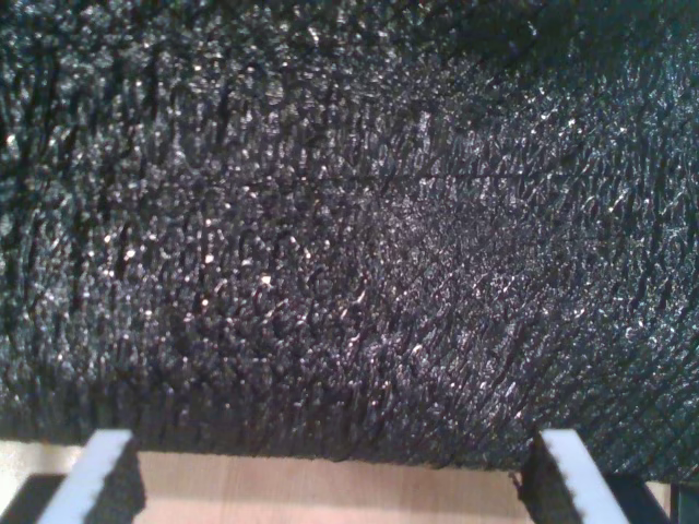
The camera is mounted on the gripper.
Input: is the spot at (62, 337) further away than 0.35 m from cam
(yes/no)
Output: No
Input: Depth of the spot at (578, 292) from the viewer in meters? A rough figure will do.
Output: 0.26
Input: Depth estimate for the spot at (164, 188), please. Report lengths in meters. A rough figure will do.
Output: 0.23
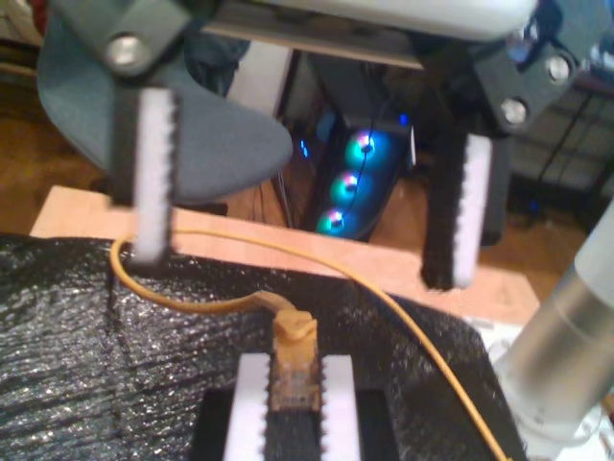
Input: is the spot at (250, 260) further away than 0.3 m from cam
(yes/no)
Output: Yes
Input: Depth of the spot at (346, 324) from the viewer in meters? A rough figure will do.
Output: 0.51
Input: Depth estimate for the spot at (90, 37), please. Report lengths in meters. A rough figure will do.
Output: 0.12
